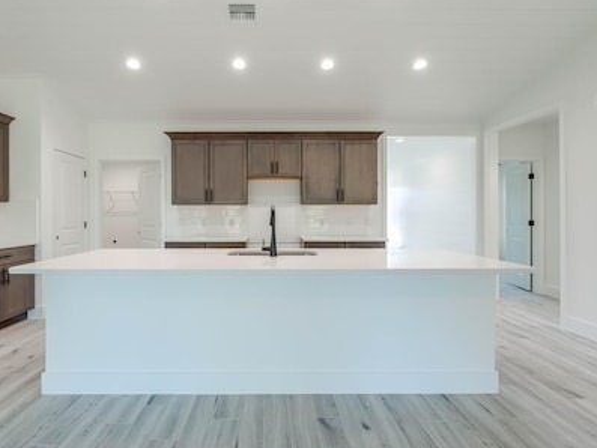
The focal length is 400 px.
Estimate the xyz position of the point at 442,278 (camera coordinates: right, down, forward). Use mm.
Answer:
(932, 358, 2730)

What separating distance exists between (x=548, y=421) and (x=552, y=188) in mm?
4681

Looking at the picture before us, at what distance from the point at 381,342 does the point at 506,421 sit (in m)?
0.78

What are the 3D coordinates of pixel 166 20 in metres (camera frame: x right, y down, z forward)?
(-1.23, -1.87, 3.52)

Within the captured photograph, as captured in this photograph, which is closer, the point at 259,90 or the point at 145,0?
the point at 145,0

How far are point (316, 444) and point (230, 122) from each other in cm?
440

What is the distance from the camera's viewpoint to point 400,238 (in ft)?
24.4

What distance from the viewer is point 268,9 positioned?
3.46m

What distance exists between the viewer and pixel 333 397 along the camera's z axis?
2618 mm

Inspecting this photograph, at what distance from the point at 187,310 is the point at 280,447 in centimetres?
102

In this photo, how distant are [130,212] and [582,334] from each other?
658cm

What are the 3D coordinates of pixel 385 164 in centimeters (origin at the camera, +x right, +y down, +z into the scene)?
(122, -86, 586)

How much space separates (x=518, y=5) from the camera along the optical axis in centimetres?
359

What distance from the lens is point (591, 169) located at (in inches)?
159

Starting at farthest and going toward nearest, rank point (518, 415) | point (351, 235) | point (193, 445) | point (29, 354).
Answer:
point (351, 235) → point (29, 354) → point (518, 415) → point (193, 445)

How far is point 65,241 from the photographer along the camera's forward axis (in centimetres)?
474

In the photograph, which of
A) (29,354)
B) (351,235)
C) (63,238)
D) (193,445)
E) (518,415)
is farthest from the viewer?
(351,235)

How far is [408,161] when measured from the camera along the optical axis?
7309 millimetres

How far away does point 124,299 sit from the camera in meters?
2.54

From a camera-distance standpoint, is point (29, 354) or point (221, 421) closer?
point (221, 421)

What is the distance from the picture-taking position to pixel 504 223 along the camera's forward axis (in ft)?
22.9

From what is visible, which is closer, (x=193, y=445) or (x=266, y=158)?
(x=193, y=445)

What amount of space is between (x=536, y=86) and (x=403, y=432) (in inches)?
168
